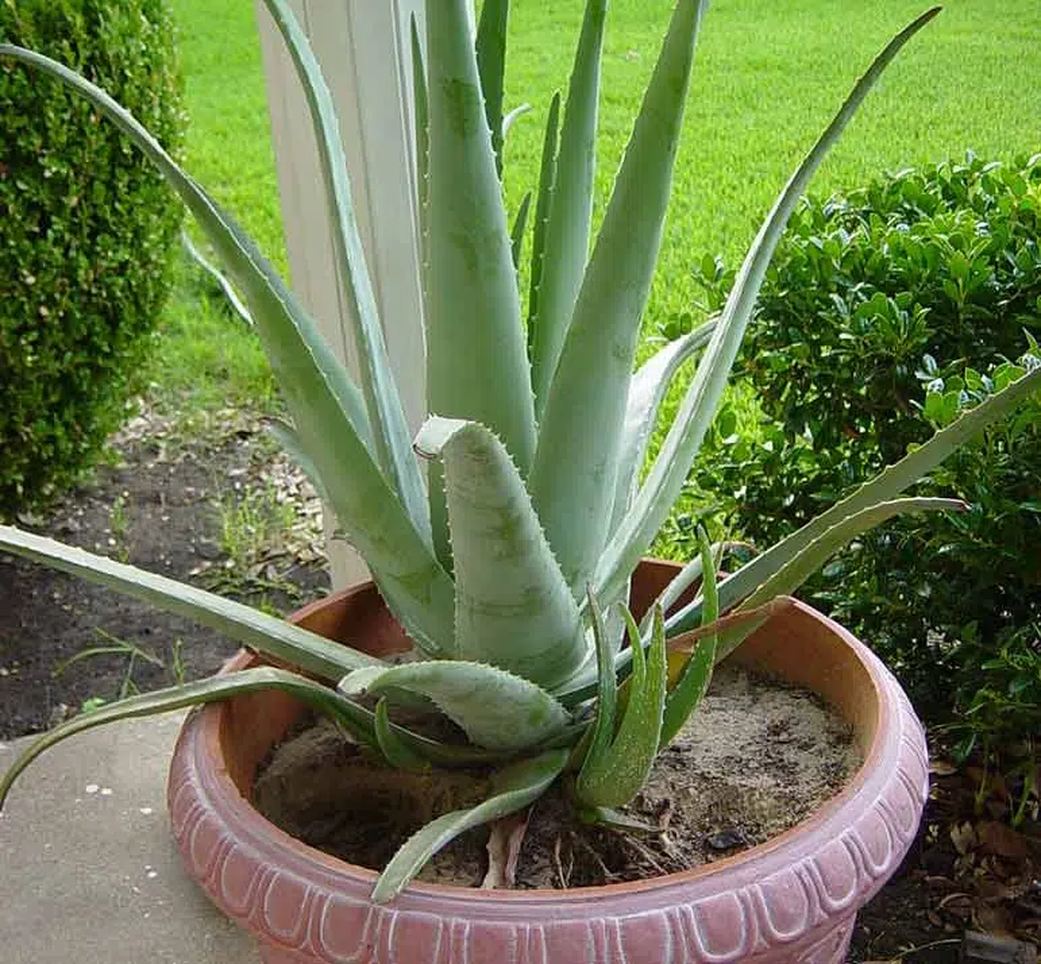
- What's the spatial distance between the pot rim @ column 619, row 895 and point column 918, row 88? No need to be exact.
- about 3ft
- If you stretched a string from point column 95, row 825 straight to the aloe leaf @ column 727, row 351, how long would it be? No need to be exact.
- about 3ft
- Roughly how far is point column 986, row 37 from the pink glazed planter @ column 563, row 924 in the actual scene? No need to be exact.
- about 3ft
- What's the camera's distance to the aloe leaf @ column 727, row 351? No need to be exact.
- about 4ft
